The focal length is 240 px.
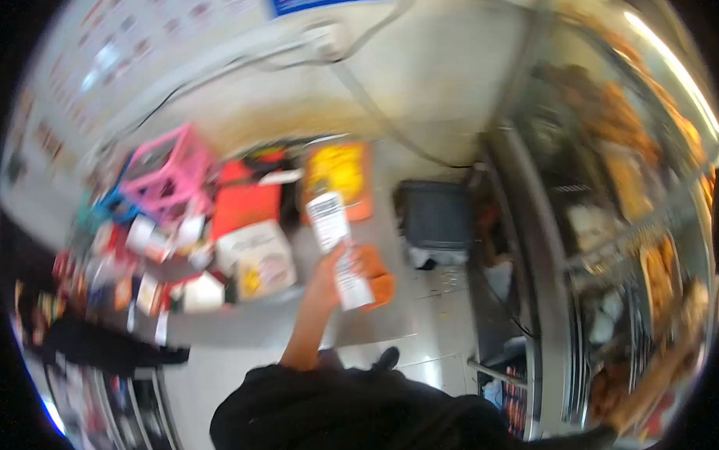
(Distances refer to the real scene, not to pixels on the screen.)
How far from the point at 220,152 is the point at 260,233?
0.39 meters

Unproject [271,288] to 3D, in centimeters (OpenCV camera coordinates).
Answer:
(-26.4, 19.0, 67.1)

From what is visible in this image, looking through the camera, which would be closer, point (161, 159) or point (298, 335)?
point (298, 335)

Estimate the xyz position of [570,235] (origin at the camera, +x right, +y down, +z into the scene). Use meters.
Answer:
(0.548, 0.029, 0.444)

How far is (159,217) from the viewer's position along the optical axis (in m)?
0.71

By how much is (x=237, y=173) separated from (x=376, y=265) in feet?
1.84

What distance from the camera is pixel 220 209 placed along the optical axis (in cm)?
71.2

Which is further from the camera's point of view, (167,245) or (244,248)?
(167,245)

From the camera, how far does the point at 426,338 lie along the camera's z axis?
1309 millimetres

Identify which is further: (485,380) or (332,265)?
(485,380)

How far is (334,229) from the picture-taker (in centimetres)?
39.0

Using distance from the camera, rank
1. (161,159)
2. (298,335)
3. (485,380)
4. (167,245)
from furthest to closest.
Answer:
(485,380) > (167,245) > (161,159) > (298,335)

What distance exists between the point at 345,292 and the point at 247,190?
539 mm

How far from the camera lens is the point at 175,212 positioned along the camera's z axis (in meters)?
0.72

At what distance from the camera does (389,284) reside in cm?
64.5

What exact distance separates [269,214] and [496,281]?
44.44 inches

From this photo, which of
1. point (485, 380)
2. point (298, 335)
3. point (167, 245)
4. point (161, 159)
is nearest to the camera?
point (298, 335)

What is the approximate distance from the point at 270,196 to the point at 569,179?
34.86 inches

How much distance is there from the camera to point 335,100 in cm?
70.5

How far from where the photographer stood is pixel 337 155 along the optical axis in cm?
80.3

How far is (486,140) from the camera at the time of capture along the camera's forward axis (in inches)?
29.75

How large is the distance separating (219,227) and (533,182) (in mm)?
984

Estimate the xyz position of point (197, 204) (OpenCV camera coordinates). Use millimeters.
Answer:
(-585, -71, 718)
